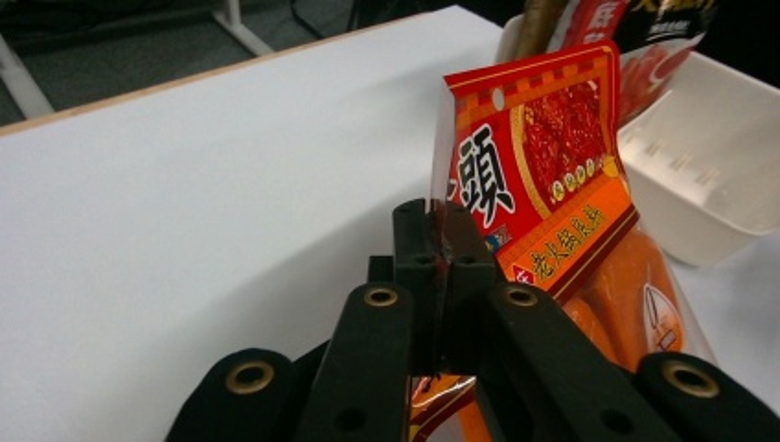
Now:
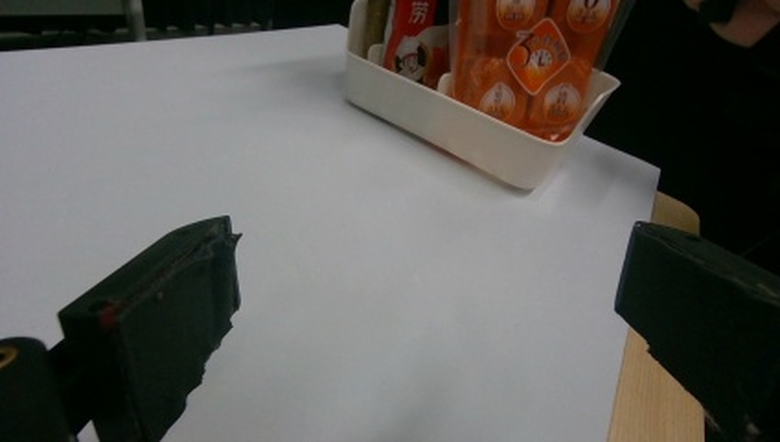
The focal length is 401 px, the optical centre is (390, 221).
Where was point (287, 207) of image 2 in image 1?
hidden
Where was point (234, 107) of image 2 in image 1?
[368, 151]
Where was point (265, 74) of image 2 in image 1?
[391, 95]
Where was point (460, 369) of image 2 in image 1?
out of view
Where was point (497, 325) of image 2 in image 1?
out of view
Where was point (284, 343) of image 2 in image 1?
out of view
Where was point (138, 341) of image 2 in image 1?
on the gripper
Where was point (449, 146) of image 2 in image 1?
hidden
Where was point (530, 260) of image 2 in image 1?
hidden
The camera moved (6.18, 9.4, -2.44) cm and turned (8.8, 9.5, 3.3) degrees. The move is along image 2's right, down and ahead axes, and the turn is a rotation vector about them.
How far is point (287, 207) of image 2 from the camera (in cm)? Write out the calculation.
Same point in image 1: hidden, so can't triangulate
Depth by eye: about 25.9 cm
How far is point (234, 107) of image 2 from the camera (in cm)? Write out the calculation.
Same point in image 1: (368, 151)
Lens distortion: small
Without the rotation = (368, 151) rotated by (-8.8, -9.5, -3.3) degrees = (299, 216)
Disparity in y = 216 - 107 = 109 px
Pixels from centre = 216 - 221 = -5 px
Depth = (focal length * move down - pixels from centre * move ahead) / disparity = (401 * 9.4 - (-5) * (-2.44)) / 109 = (3769.4 - 12.2) / 109 = 3757.2 / 109 = 34.5 cm
